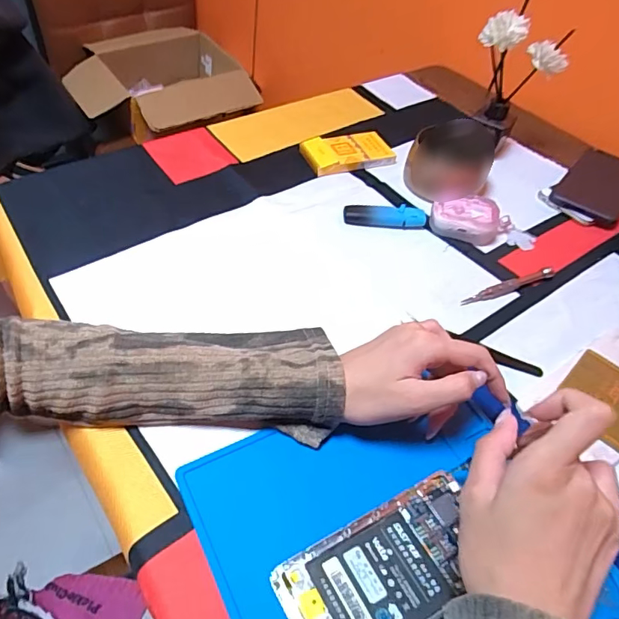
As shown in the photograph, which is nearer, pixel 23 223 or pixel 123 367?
pixel 123 367

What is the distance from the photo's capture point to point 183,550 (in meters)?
0.294

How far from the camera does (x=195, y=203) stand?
0.508 metres

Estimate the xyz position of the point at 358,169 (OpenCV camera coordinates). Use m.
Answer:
(0.054, -0.165, 0.583)

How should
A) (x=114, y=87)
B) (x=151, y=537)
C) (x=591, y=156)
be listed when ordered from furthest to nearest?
(x=114, y=87)
(x=591, y=156)
(x=151, y=537)

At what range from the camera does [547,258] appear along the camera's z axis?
52.5cm

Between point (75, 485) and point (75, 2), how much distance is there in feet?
3.636

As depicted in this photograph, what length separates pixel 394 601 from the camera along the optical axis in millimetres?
294

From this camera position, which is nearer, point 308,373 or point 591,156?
point 308,373

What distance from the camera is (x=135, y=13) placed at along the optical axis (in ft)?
3.807

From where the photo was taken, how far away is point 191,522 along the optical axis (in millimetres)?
308

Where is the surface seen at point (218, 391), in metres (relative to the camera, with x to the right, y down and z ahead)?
(-0.064, 0.056, 0.329)

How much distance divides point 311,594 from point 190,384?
0.480 ft

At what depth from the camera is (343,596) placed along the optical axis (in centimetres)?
29.1

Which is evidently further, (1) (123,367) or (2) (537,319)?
(2) (537,319)

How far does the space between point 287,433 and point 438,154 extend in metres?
0.381

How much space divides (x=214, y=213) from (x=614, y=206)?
0.456m

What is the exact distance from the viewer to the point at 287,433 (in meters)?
0.350

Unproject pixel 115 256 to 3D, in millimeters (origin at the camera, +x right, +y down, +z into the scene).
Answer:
(-188, -51, 448)

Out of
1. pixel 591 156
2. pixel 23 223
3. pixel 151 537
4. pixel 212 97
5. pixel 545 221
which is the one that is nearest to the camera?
pixel 151 537

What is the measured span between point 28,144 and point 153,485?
2.963ft

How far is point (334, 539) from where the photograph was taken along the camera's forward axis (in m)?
0.309

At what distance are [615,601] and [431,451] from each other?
0.129m
